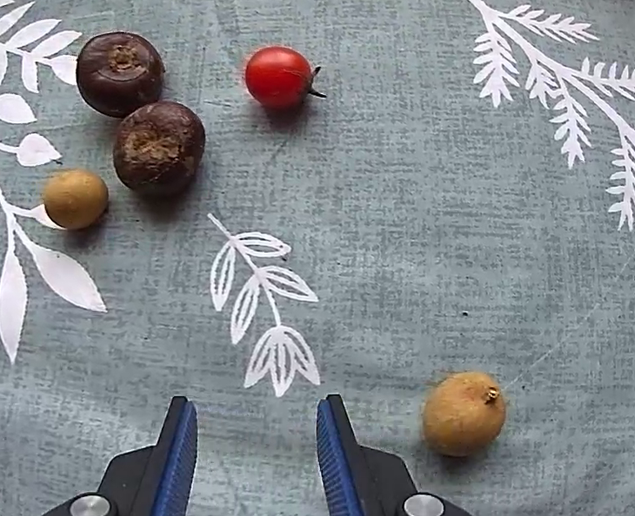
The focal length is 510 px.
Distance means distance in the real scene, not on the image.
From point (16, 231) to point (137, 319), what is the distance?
8.2cm

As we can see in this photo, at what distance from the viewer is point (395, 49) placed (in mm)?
219

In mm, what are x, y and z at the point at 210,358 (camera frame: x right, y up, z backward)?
(-40, -38, -186)

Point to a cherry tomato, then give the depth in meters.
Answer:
(278, 77), 0.199 meters

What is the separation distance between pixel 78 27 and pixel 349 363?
23.3cm

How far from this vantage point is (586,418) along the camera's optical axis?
0.164 meters

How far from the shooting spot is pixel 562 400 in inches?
6.61

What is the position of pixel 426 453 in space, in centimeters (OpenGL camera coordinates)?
(3.9, -6.8, -16.8)

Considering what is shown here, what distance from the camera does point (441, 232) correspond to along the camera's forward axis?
192 mm

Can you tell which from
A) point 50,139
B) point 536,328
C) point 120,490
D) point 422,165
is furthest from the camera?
point 50,139

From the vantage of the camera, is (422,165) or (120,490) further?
(422,165)

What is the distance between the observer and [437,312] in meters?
0.183

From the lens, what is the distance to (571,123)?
0.200 meters

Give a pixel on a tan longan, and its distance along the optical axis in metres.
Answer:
(463, 412), 0.151 metres

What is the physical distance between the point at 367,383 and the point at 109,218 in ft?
0.419

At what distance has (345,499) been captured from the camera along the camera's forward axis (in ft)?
0.271

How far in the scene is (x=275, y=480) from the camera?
0.170m

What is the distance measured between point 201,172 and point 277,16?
0.091 metres

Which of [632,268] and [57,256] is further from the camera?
[57,256]
